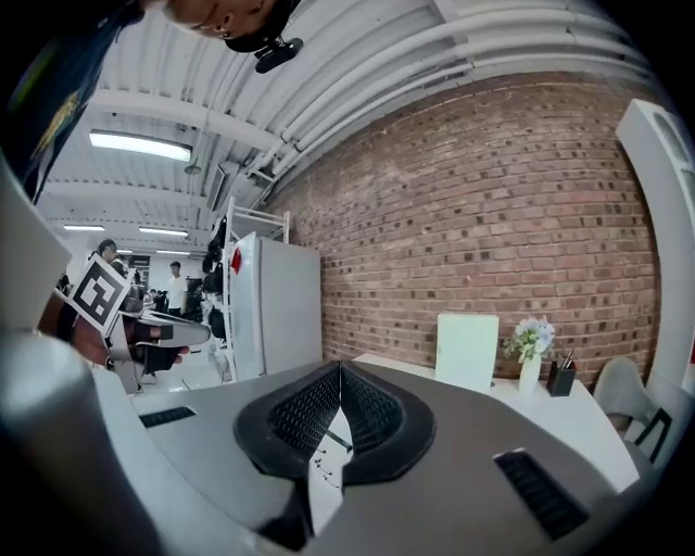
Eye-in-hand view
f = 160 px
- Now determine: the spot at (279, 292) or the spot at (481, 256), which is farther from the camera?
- the spot at (279, 292)
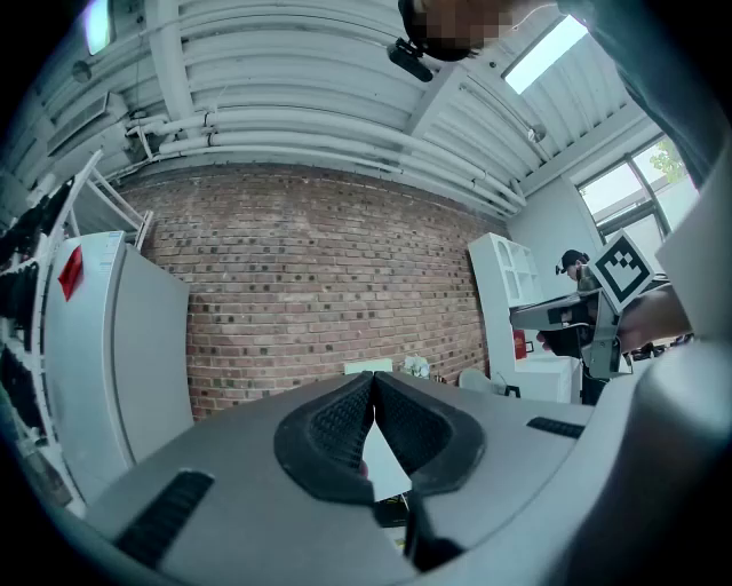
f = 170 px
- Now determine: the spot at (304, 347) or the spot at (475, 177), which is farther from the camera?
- the spot at (475, 177)
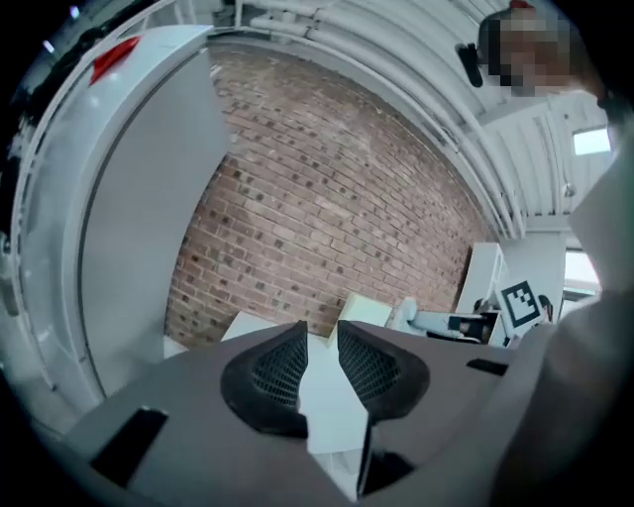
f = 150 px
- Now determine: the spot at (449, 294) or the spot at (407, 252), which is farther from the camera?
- the spot at (449, 294)
